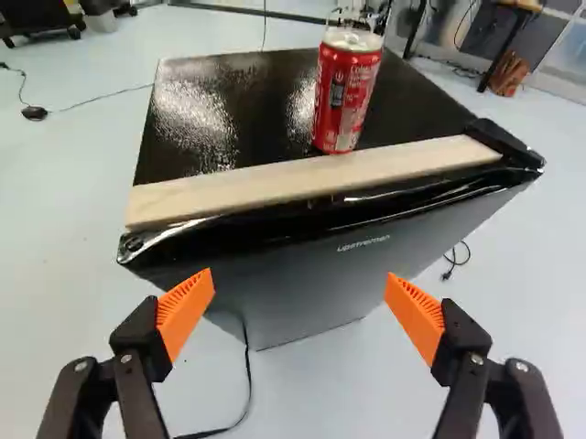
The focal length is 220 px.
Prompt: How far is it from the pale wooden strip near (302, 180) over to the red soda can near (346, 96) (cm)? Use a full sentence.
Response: The actual distance between the pale wooden strip near (302, 180) and the red soda can near (346, 96) is close to 9.0 cm.

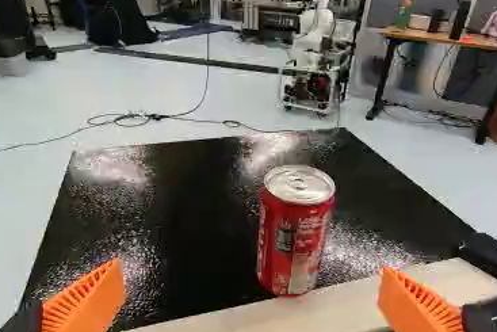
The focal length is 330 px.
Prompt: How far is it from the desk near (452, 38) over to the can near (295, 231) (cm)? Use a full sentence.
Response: The actual distance between the desk near (452, 38) and the can near (295, 231) is close to 296.3 cm.

